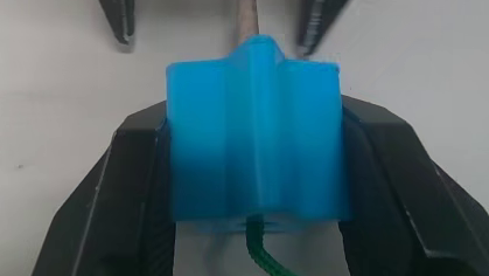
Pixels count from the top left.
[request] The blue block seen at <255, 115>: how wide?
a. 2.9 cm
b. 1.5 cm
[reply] a. 2.9 cm
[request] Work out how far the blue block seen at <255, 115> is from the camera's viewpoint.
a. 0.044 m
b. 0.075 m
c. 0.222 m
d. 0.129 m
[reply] b. 0.075 m
